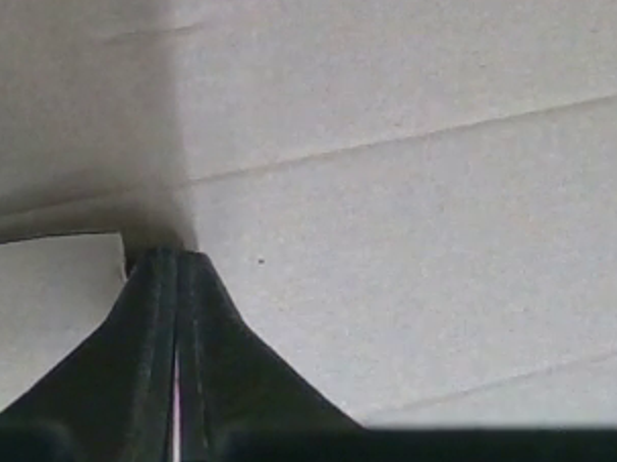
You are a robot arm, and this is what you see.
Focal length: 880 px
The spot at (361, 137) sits 15.1 cm from the camera.
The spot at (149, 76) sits 13.2 cm from the camera.
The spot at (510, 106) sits 15.8 cm from the camera.
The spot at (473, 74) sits 15.3 cm from the camera.
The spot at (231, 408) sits 8.5 cm from the camera.
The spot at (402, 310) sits 17.3 cm from the camera.
